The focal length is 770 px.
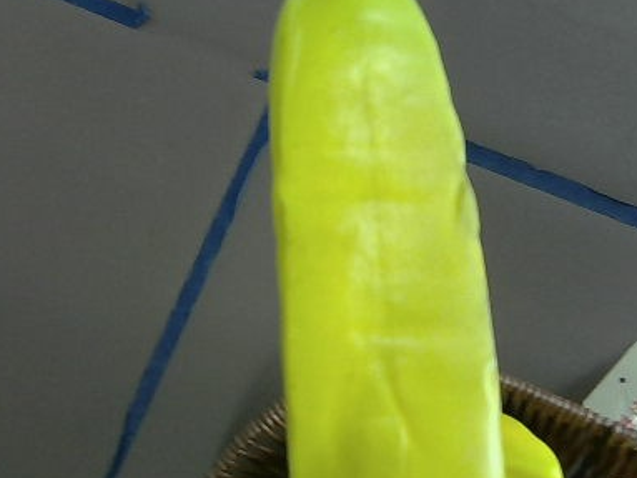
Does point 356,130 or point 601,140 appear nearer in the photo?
point 356,130

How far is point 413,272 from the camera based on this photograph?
0.127 m

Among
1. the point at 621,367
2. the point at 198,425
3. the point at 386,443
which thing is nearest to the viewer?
the point at 386,443

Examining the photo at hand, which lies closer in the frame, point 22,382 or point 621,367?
point 621,367

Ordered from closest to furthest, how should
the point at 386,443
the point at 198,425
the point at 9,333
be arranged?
the point at 386,443
the point at 198,425
the point at 9,333

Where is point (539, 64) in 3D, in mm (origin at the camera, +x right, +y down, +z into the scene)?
(109, -86, 379)

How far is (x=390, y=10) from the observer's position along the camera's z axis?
5.62 inches

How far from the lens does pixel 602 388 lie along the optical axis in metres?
0.350

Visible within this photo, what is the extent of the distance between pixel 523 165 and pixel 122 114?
0.213 meters

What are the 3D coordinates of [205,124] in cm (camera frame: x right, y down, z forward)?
(-6.0, -6.1, 40.8)

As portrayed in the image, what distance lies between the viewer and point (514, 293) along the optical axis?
36.7cm

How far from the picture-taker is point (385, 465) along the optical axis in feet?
0.393

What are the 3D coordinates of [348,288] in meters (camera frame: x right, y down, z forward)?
(0.005, 0.008, 0.128)

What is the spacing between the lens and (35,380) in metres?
0.409

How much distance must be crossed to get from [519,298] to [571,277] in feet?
0.086

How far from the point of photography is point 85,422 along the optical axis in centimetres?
40.1

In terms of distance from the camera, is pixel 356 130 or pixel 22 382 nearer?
pixel 356 130

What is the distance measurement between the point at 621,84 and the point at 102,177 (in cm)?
27.0

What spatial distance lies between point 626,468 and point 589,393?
4.3 centimetres

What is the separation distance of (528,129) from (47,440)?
0.293 meters

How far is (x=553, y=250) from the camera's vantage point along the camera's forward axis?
36.6 centimetres

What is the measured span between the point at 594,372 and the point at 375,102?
265 mm

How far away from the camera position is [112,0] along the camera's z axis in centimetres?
42.8
